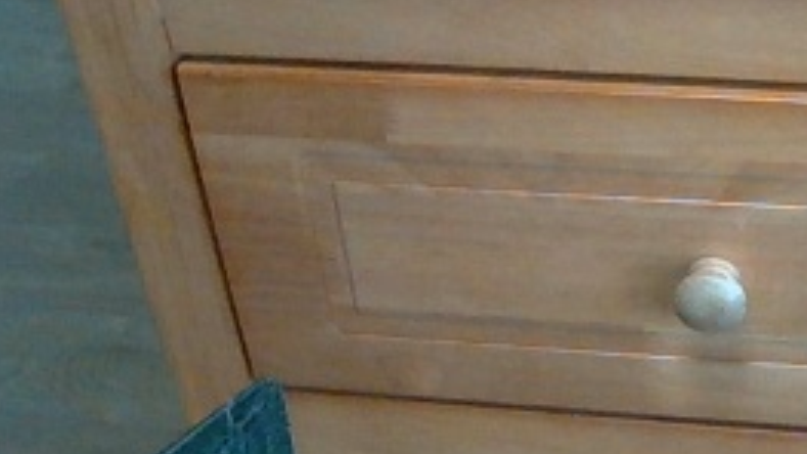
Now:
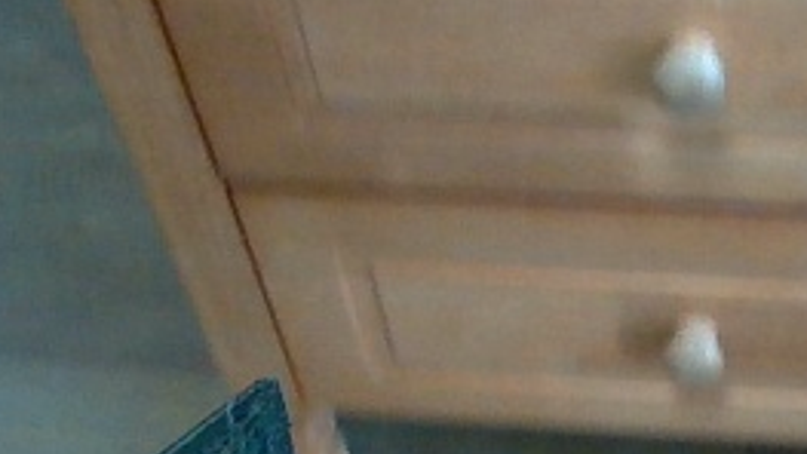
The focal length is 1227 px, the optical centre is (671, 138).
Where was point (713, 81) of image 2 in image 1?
[734, 300]
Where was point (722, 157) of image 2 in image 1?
[741, 374]
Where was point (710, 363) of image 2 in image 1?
out of view
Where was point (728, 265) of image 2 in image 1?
out of view
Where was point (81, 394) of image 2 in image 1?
out of view
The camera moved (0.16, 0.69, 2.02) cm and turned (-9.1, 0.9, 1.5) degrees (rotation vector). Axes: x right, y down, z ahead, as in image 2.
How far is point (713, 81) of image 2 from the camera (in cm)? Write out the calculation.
Same point in image 1: (734, 300)
Lens distortion: small
With the camera's turn undone = (734, 300) rotated by (9.1, -0.9, -1.5) degrees = (716, 103)
Parallax in y = 103 - 81 = 22 px
Pixels from centre = 103 - 138 = -35 px
Depth = (focal length * move down - pixels from centre * move ahead) / parallax = (1227 * 0.69 - (-35) * 2.02) / 22 = (846.63 - (-70.7)) / 22 = 917.33 / 22 = 41.7 cm
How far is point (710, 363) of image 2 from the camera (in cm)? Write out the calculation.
Same point in image 1: out of view, so can't triangulate
Depth ≈ 50.6 cm
